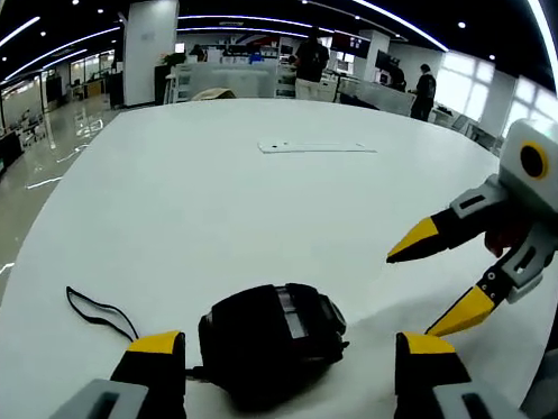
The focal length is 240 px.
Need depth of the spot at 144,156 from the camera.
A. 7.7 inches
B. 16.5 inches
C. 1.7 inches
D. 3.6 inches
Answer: B
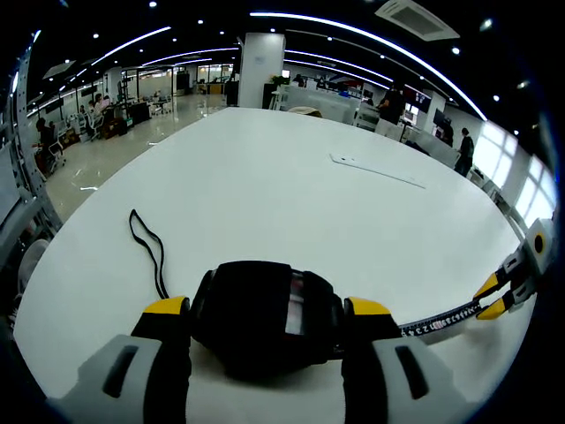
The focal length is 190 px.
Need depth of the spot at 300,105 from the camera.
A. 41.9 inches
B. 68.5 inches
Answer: A
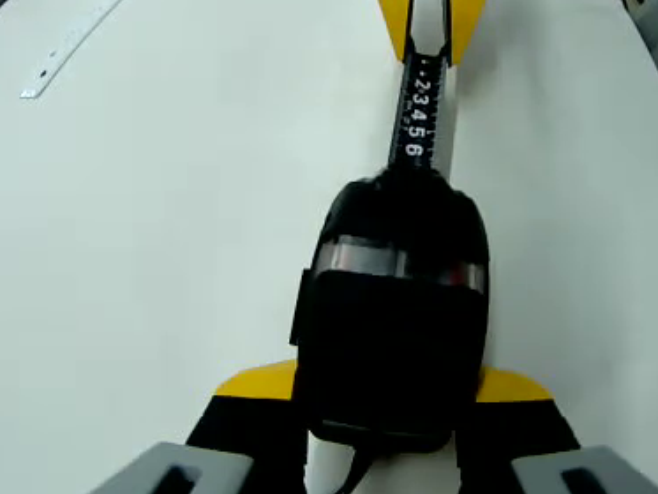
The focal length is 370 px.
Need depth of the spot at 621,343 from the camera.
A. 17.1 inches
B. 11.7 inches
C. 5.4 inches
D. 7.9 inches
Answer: C
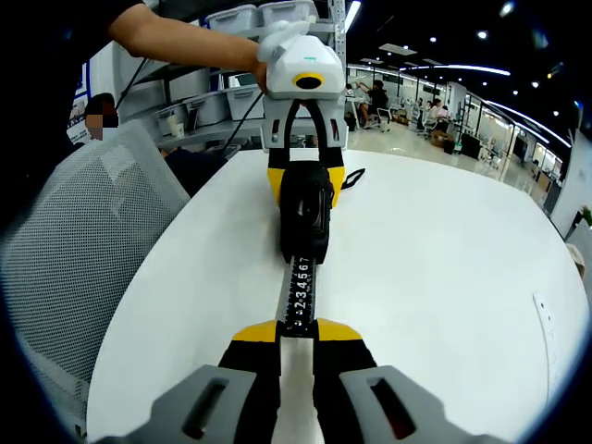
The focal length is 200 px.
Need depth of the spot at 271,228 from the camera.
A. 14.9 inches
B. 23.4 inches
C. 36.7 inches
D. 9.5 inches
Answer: D
